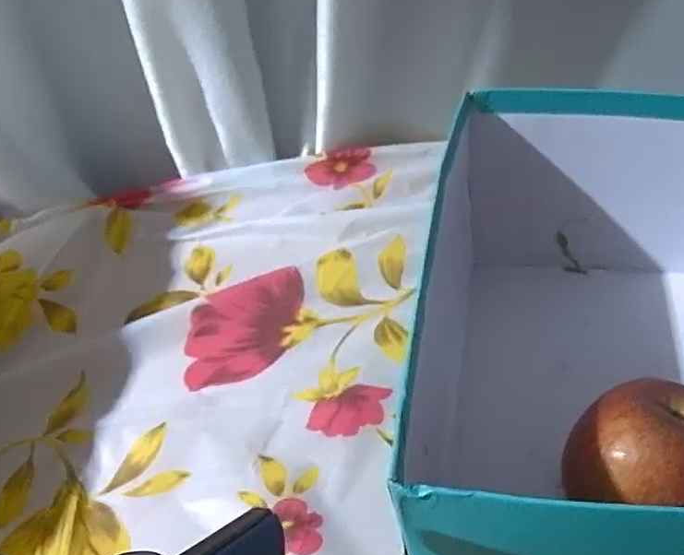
Say the depth of pixel (301, 98). I need it in metres. Roughly is fine.
around 0.43 m

Estimate the distance from the camera to pixel (607, 288). I need it in metres. Roughly is fine.
around 0.34 m

What's the camera depth reading for pixel (79, 226)? I need it in metres. Roughly is fine.
around 0.44 m

Check if pixel (312, 545) is closer to camera than pixel (252, 352). (yes/no)
yes

What's the distance to pixel (660, 9) from the camera position? I need it in metres. Roughly is fine.
around 0.39 m

What's the z-distance of pixel (160, 406) from the camera? I need it in metres. Roughly is fine.
around 0.34 m

